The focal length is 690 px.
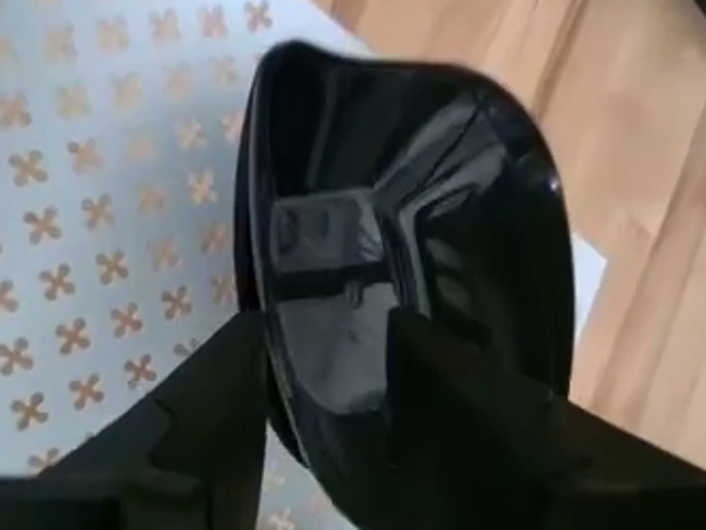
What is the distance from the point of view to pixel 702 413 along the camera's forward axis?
51.2 centimetres

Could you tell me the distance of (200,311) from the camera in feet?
0.477

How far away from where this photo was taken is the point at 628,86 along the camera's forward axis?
17.90 inches

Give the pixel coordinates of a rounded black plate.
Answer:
(402, 292)

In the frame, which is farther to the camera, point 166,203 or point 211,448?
point 166,203

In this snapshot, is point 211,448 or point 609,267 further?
point 609,267

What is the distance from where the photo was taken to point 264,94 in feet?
0.405

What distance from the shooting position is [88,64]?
12.7cm

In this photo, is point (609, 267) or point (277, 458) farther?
point (609, 267)

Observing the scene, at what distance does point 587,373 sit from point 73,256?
0.372 meters

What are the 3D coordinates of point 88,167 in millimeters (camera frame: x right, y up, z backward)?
(-52, 19, -129)

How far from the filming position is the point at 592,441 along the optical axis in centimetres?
6.9

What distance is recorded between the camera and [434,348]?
92 mm

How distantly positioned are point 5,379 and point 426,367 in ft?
0.265

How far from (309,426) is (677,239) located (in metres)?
0.426

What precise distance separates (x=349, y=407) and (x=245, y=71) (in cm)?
7.4

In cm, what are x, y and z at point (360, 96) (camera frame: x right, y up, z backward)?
(0.1, 3.3, -13.7)

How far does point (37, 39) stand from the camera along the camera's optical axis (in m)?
0.121
